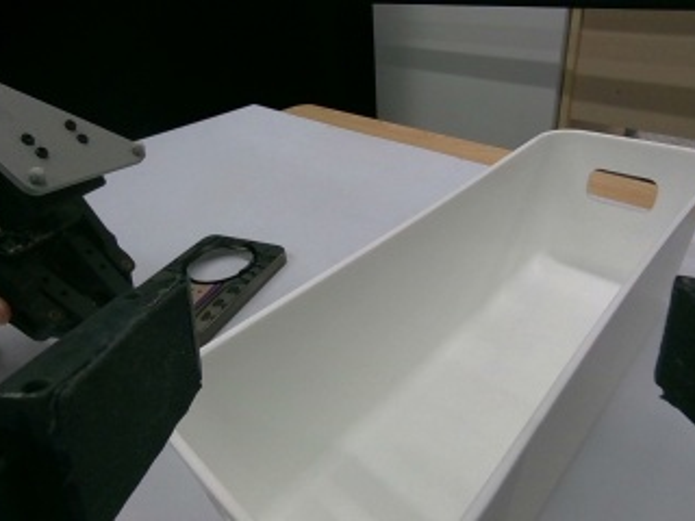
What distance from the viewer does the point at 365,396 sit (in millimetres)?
228

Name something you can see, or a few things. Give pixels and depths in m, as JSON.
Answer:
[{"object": "card", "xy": [209, 302], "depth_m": 0.316}, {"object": "slot handle", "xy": [622, 187], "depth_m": 0.429}, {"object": "bin", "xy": [413, 222], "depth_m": 0.211}]

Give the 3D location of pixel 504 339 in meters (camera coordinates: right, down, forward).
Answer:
(0.092, 0.046, 0.267)

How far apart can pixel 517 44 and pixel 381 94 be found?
59.3cm

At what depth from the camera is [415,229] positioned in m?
0.214

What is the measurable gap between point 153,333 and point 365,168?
44.8 centimetres

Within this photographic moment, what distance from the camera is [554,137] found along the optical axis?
0.921 ft

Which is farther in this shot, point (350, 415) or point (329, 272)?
point (350, 415)

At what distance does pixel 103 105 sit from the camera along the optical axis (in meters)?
1.111

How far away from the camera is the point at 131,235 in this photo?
0.430 meters

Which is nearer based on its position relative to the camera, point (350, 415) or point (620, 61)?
point (350, 415)

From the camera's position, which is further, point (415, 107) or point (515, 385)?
point (415, 107)

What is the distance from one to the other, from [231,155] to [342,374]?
0.439 m

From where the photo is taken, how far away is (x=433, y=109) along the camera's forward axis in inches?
67.68

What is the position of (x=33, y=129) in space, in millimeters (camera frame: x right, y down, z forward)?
(-125, -53, 198)

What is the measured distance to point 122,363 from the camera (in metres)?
0.067

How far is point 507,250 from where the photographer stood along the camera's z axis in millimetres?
293

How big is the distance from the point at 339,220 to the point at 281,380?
0.244m
